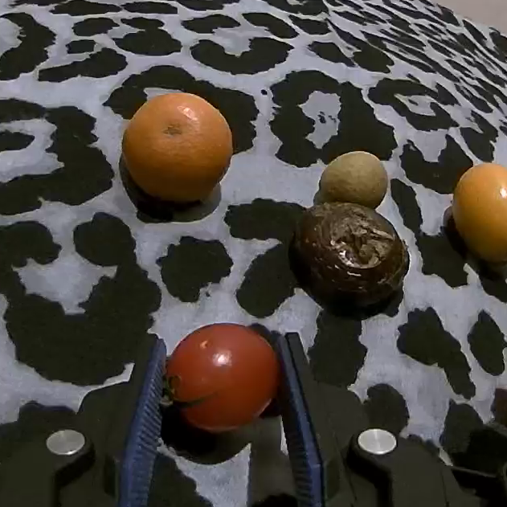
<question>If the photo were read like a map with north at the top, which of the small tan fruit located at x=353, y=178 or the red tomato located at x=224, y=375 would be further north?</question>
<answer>the small tan fruit</answer>
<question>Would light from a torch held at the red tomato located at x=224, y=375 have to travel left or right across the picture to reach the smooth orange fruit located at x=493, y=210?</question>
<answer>right</answer>
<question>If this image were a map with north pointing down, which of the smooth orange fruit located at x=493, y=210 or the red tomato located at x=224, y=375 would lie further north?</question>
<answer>the red tomato</answer>
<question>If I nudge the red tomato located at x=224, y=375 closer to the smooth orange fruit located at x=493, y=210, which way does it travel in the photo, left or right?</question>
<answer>right</answer>
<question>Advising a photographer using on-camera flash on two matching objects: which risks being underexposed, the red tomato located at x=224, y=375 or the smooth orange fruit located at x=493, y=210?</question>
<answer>the smooth orange fruit</answer>
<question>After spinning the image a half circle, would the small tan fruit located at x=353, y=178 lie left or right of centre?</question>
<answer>left</answer>
